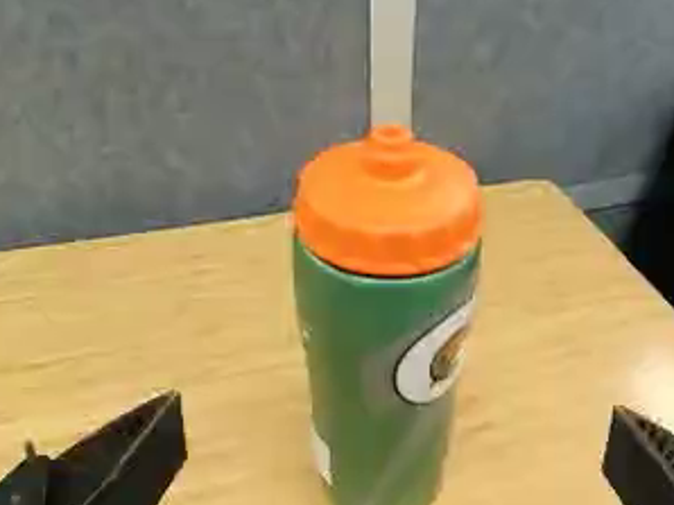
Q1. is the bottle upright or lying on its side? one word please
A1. upright

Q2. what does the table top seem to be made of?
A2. it looks like light wood or a wood-effect laminate.

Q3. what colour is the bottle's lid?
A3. the lid is bright orange.

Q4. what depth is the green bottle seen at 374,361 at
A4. Somewhere near 0.209m.

